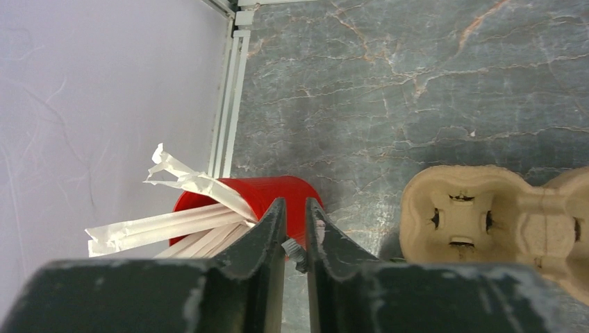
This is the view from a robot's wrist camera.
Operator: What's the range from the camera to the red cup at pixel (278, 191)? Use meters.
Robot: approx. 0.313 m
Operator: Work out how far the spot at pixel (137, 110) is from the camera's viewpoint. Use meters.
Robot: approx. 0.386 m
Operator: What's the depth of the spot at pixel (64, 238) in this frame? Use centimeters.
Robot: approx. 33.4 cm
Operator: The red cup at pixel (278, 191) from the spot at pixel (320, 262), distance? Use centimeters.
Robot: approx. 24.1 cm
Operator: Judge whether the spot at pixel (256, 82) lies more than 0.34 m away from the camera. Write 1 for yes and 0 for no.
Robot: 1
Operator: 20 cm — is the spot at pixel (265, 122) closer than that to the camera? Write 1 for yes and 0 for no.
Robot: 0
